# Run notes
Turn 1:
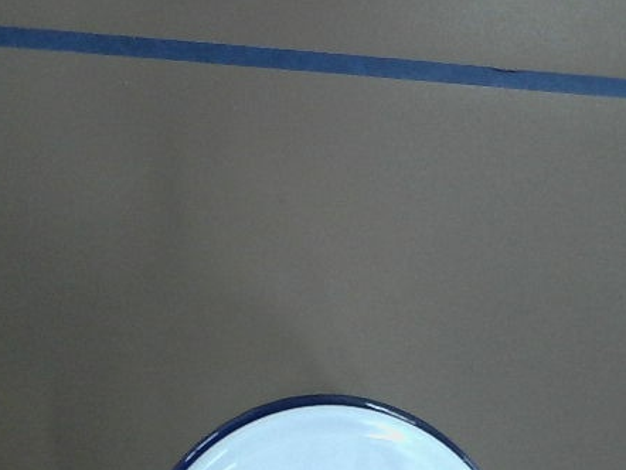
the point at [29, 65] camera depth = 297 mm
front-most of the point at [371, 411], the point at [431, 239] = the point at [371, 411]
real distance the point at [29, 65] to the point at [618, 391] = 300 mm
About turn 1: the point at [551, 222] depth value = 303 mm
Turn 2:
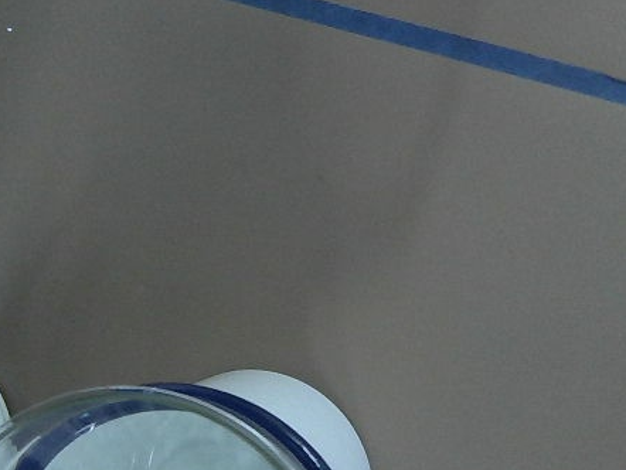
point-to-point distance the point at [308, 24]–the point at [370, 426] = 169 mm
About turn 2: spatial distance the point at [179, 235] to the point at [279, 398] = 83 mm
